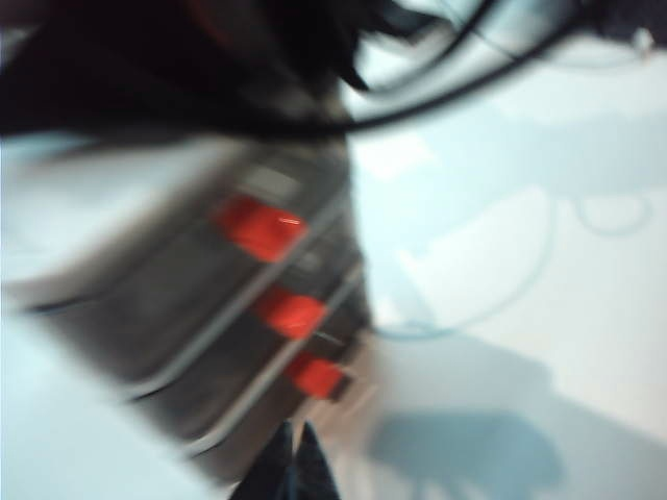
camera depth of point (500, 346) (inches) = 9.7
camera depth of point (222, 72) (inches) = 5.1
camera depth of point (4, 138) (inches) = 5.4
camera depth of point (549, 252) (inches) = 11.1
camera depth of point (609, 380) (inches) = 9.1
